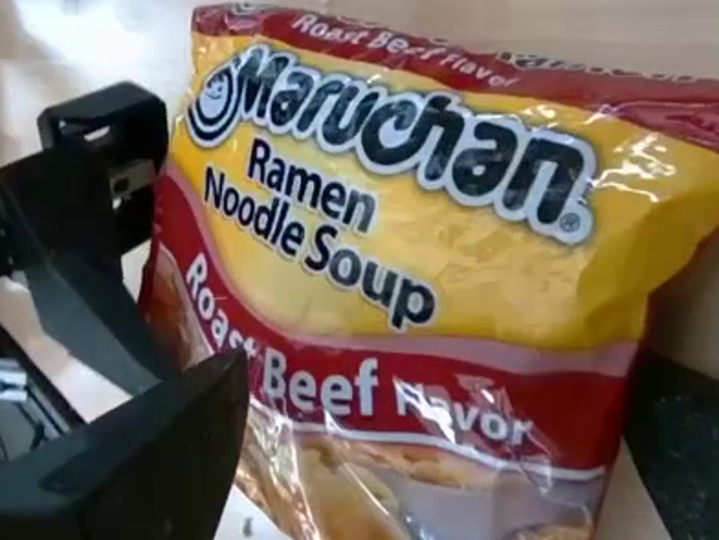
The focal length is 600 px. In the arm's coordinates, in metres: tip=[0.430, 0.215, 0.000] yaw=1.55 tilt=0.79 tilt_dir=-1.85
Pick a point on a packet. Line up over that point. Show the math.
Packet: pixel (408, 291)
Going straight down, the gripper lands at: (449, 370)
Gap right in the image ≈ 0.003 m
Gap up in the image ≈ 0.017 m
Image right, in the arm's axes = (cos(yaw), sin(yaw)) = (cos(1.55), sin(1.55)) = (0.021, 1.000)
Image up, in the arm's axes = (-sin(yaw), cos(yaw)) = (-1.000, 0.021)
Move = gap right × image right + gap up × image up = 0.003 × (0.021, 1.000) + 0.017 × (-1.000, 0.021) = (-0.017, 0.003) m
Goal = tip + move = (0.430, 0.215) + (-0.017, 0.003) = (0.413, 0.218) m
Distance to move = √((-0.017)² + 0.003²) = 0.017 m
Lined up already (within 0.02 m)? 0.017 < 0.02, so yes
